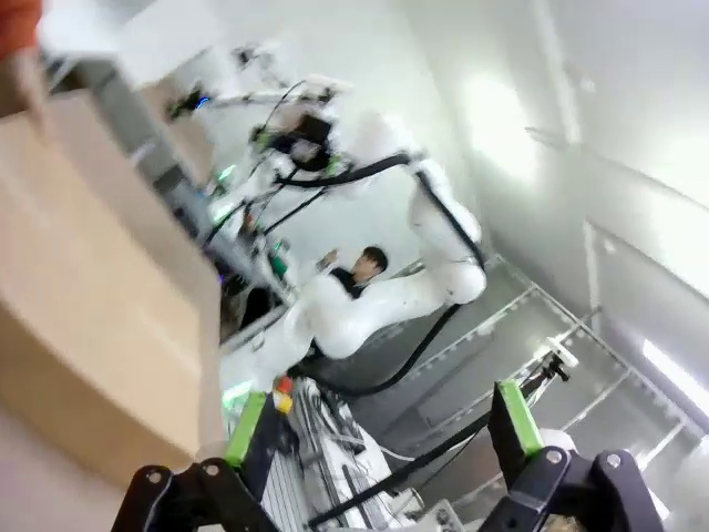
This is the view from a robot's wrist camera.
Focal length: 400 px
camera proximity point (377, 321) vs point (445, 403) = point (377, 321)
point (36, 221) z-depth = 27.7 centimetres
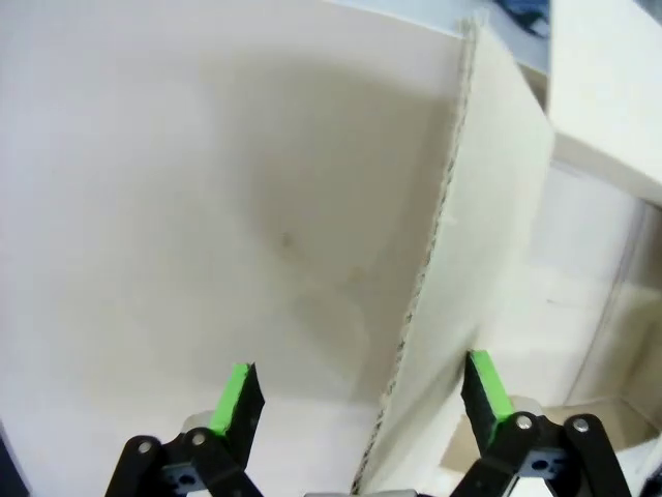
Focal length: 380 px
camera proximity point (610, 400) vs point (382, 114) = point (382, 114)
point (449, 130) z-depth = 25.2 centimetres
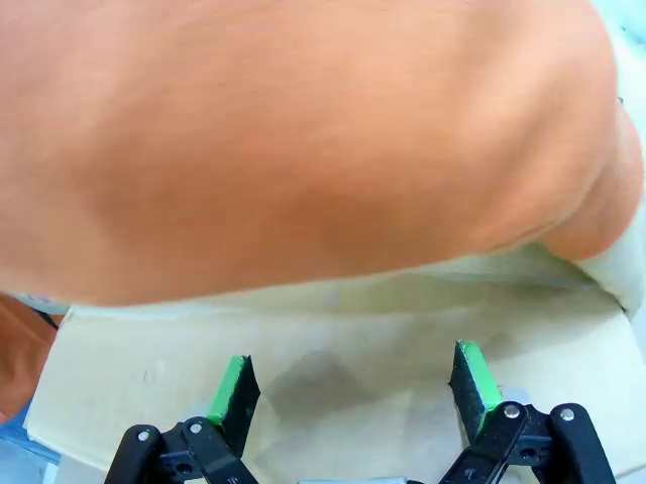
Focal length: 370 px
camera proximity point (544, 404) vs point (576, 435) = point (576, 435)
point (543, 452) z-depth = 9.2 centimetres
